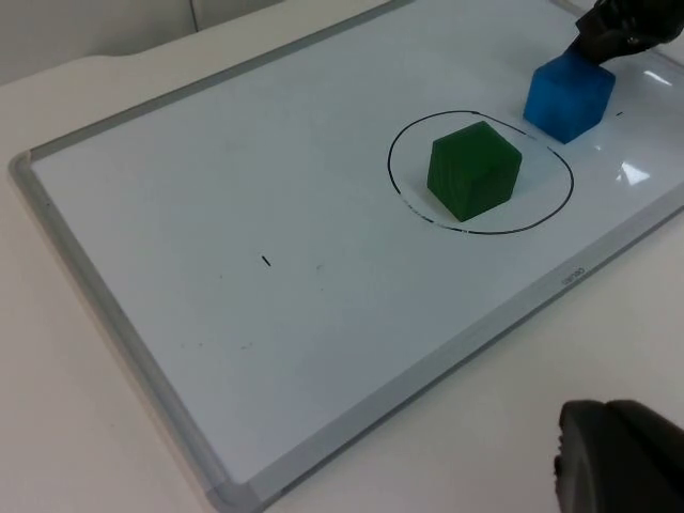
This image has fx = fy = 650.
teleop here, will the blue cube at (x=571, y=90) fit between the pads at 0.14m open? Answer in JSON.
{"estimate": true}
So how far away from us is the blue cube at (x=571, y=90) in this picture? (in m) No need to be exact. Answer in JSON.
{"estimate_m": 0.55}
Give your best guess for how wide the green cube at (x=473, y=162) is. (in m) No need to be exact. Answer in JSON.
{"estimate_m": 0.07}
